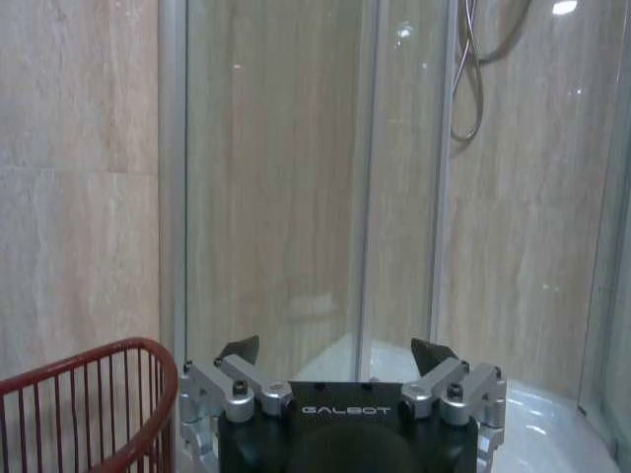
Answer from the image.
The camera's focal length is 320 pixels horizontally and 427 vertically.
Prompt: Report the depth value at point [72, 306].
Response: 44.1 cm

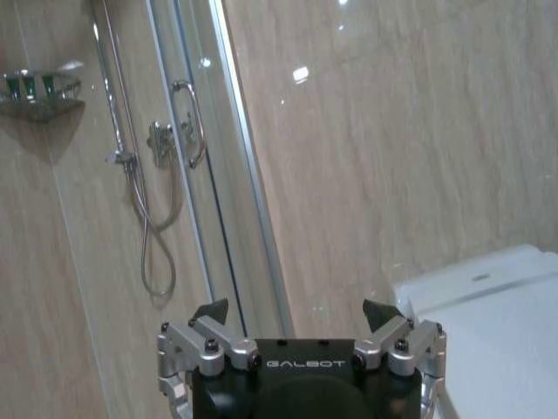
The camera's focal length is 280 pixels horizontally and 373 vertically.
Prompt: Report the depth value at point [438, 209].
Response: 90.0 cm

